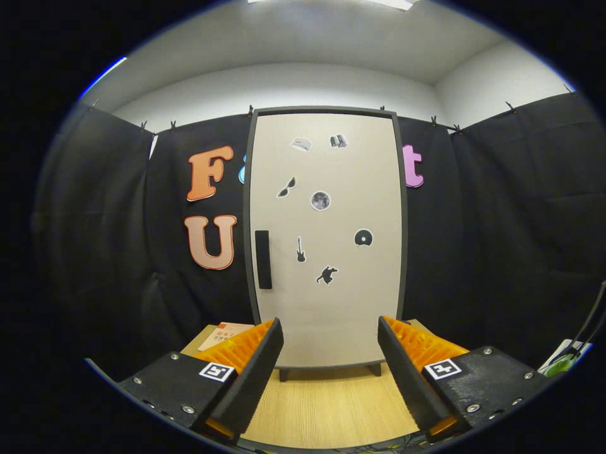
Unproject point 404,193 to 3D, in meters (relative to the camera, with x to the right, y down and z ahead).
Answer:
(0.228, -0.091, 0.426)

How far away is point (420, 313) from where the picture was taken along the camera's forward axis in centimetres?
100.0

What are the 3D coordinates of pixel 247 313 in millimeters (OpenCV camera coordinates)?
(-299, 497, 949)

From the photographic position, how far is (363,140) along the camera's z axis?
17.01 inches

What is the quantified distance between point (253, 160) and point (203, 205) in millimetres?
645

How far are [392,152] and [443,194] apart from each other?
0.838m

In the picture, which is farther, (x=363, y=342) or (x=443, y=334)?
(x=443, y=334)

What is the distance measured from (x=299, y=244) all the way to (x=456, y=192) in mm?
1119

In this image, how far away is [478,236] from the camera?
0.871 meters

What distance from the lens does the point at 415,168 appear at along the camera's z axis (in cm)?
101.0

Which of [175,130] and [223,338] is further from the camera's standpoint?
[175,130]

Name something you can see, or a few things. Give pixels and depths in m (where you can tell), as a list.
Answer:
- booklet (223, 334): 0.634 m
- wooden tabletop (329, 403)
- shoe cabinet (326, 252): 0.436 m
- handle (262, 259): 0.421 m
- black cloth wall (487, 221): 0.807 m

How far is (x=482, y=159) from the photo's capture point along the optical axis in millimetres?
798

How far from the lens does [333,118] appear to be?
436mm

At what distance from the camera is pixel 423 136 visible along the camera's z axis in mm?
1010

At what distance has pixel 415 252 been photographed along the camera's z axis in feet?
3.306

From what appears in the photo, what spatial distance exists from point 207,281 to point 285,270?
0.722m

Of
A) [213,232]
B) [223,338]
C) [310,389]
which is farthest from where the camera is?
[213,232]
